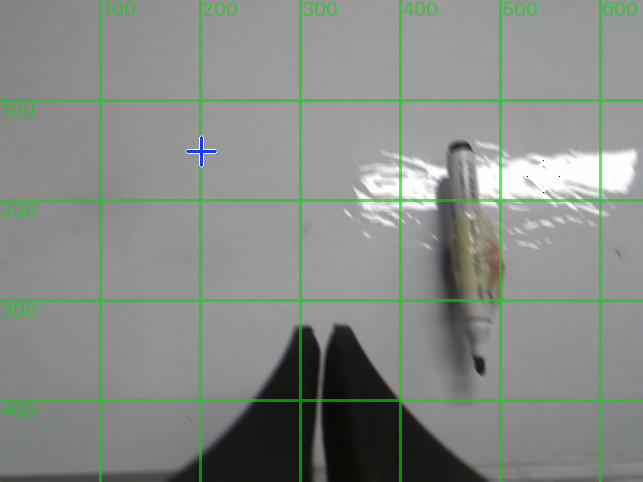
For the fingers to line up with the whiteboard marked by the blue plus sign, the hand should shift 3.0 inches left.
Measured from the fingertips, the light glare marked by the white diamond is 9.5 inches away.
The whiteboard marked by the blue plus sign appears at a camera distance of 12.8 inches.
